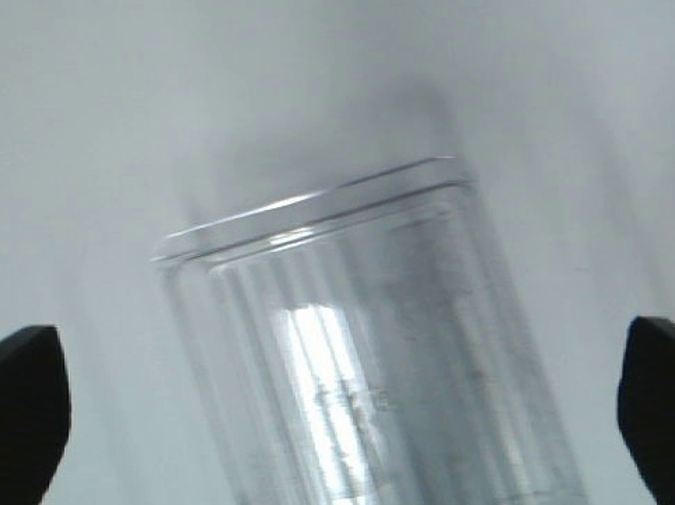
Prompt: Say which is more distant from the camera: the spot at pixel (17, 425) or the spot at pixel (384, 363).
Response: The spot at pixel (384, 363).

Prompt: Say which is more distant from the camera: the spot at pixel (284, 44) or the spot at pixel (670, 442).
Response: The spot at pixel (284, 44).

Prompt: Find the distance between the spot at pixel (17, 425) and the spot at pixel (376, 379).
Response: That's roughly 23.1 cm.

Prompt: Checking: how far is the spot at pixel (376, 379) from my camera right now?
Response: It's about 32.6 cm away.

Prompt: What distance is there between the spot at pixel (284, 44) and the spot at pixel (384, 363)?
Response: Close to 15.6 cm.

